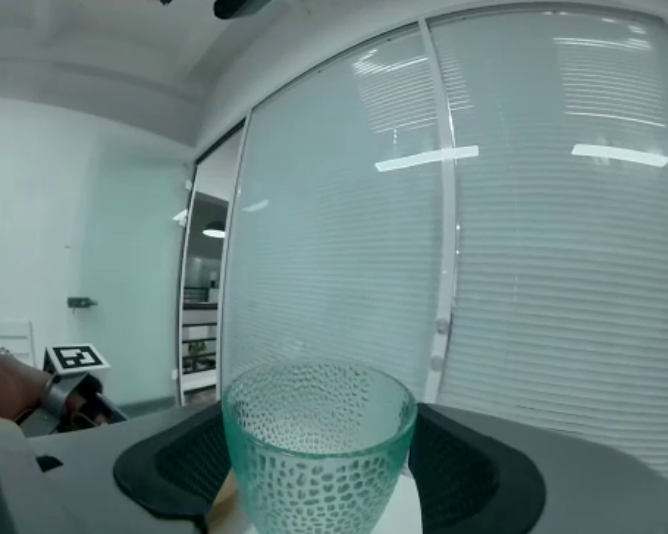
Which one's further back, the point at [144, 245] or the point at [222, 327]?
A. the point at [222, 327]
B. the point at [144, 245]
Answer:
B
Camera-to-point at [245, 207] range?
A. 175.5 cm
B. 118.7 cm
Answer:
B
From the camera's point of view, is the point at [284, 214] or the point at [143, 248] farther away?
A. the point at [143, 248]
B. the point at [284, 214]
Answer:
A
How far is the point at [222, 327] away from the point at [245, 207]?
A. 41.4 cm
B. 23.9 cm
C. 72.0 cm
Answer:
C
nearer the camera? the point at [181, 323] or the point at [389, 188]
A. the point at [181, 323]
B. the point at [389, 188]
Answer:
B
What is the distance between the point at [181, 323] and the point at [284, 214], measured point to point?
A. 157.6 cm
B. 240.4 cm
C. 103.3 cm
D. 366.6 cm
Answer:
A
